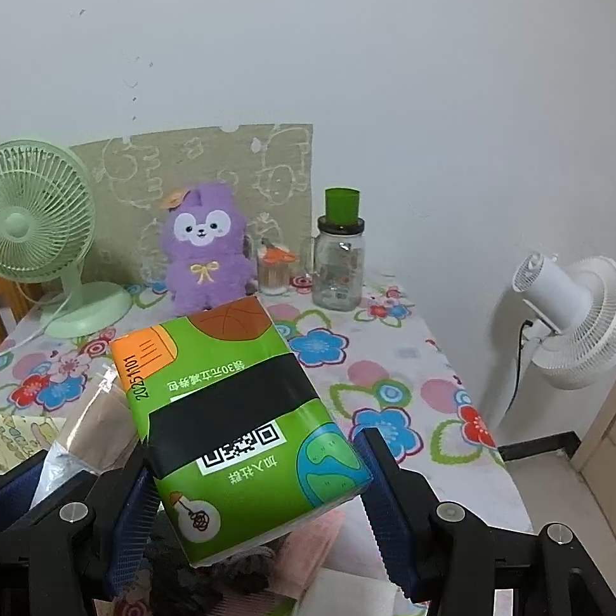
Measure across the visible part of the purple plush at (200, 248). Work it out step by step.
Actual span: about 12.5 cm
Edges: (167, 255), (243, 239)
Span in pixels = sqrt((243 - 167)^2 + (255 - 239)^2) = 78 px
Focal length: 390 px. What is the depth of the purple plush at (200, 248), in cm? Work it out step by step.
Depth = focal length * actual span / span in pixels = 390 * 12.5 / 78 = 62.5 cm
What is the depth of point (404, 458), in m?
0.370
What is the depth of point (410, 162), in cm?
62.6
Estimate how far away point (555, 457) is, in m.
1.129
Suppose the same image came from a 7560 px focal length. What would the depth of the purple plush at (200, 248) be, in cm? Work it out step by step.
Depth = focal length * actual span / span in pixels = 7560 * 12.5 / 78 = 1211.5 cm
